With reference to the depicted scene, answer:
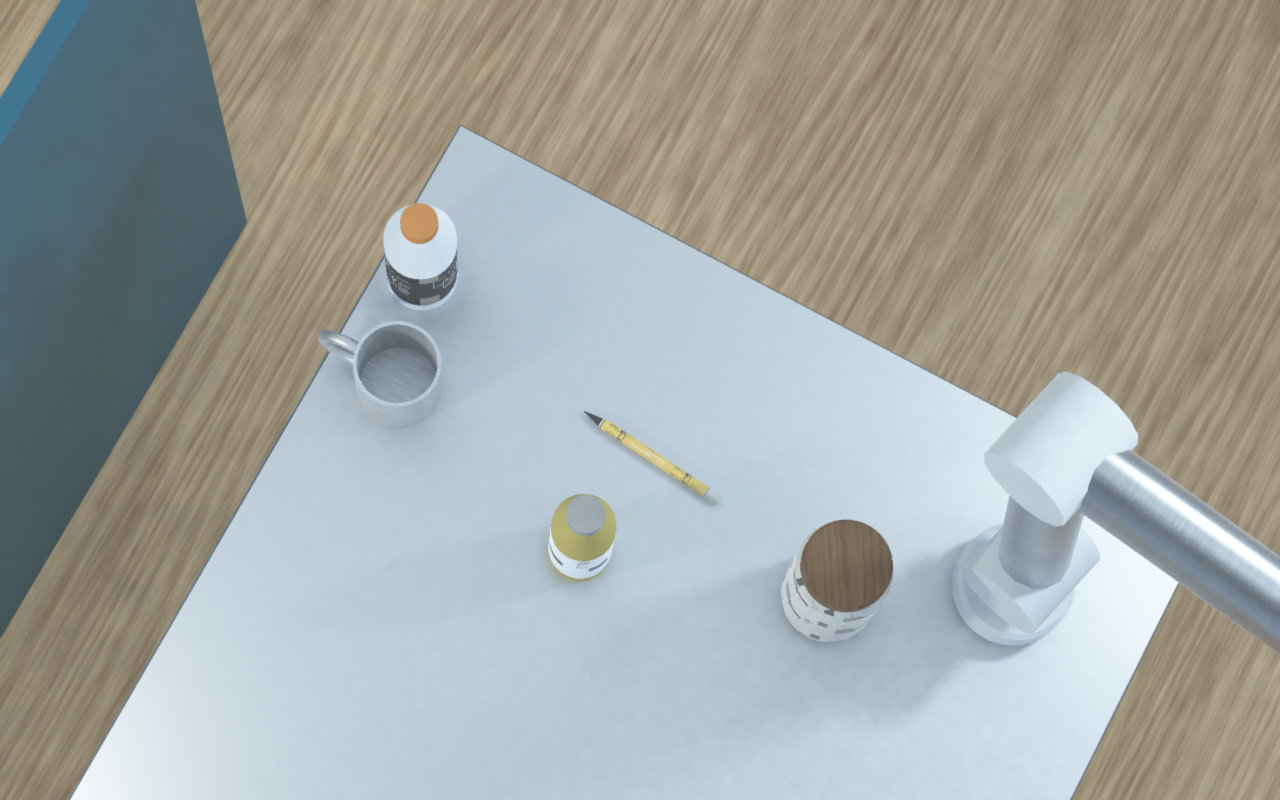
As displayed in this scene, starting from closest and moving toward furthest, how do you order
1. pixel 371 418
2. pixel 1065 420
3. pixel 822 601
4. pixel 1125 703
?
pixel 1065 420 → pixel 822 601 → pixel 371 418 → pixel 1125 703

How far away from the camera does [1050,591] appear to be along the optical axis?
249.0cm

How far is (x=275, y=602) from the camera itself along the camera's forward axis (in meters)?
2.587

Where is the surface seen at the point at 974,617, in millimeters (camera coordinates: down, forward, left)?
(176, 2581, -271)

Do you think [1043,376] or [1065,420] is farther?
[1043,376]

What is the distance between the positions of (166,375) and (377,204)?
294 mm

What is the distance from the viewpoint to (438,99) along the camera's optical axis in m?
3.485

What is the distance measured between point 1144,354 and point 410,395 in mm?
1110

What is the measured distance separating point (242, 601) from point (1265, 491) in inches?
51.44

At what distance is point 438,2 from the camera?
351.2 centimetres

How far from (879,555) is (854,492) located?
16.4 centimetres

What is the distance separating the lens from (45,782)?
3.289m

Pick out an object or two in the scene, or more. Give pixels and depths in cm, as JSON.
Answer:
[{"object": "bottle", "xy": [421, 256], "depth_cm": 253.0}, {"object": "mug", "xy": [392, 371], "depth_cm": 263.4}]

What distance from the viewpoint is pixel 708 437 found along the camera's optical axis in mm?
2638

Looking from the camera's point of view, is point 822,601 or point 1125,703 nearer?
point 822,601

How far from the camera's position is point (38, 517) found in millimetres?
3209

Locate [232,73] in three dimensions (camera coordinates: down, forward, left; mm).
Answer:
(-357, 3480, 445)

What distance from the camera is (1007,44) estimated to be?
353.5cm
